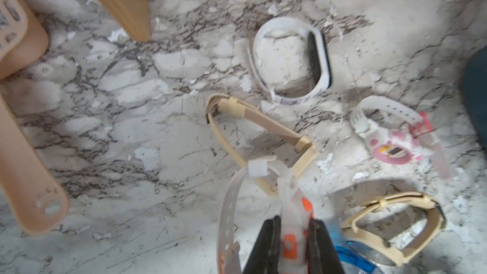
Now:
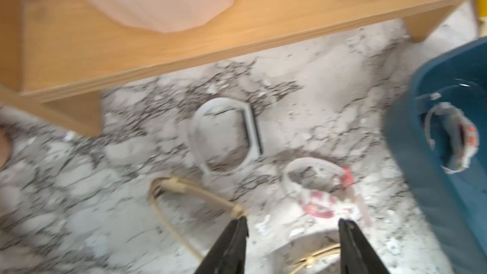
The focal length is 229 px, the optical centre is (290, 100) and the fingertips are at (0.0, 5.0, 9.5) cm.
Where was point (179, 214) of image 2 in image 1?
[236, 138]
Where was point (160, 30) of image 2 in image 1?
out of view
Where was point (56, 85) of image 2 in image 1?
out of view
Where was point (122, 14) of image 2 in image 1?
out of view
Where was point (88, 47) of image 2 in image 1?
out of view
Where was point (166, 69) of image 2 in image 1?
out of view
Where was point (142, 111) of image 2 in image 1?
[194, 21]
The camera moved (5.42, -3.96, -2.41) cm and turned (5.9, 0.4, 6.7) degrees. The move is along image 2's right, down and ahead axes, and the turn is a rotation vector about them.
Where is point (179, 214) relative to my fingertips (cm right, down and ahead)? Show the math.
Same point in image 1: (236, 138)
Lens distortion: small
Corrected for the turn = (236, 138) rotated by (-5.9, -0.4, -6.7) degrees = (239, 169)
Shift in x = 239 - 179 = 60 px
Pixels from centre = 239 - 290 = -51 px
Depth = (focal length * move right - pixels from centre * move ahead) / shift = (229 * 5.42 - (-51) * (-2.41)) / 60 = (1241.18 - 122.91) / 60 = 1118.27 / 60 = 18.6 cm
Right of the camera ≈ -9.1 cm
Down from the camera ≈ 8.7 cm
From the fingertips = (right, down, depth) - fingertips = (-9.1, 8.7, 18.6) - (0.0, 5.0, 9.5) = (-9.1, 3.7, 9.1) cm
Is that point where the fingertips would close? no
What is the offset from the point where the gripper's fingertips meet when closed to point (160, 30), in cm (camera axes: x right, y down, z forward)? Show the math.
Same point in image 1: out of view, so can't triangulate
Estimated depth ≈ 14.4 cm
Right of the camera ≈ -8.2 cm
Down from the camera ≈ -4.1 cm
From the fingertips = (right, down, depth) - fingertips = (-8.2, -4.1, 14.4) - (0.0, 5.0, 9.5) = (-8.2, -9.1, 4.9) cm
Is that point where the fingertips would close? no
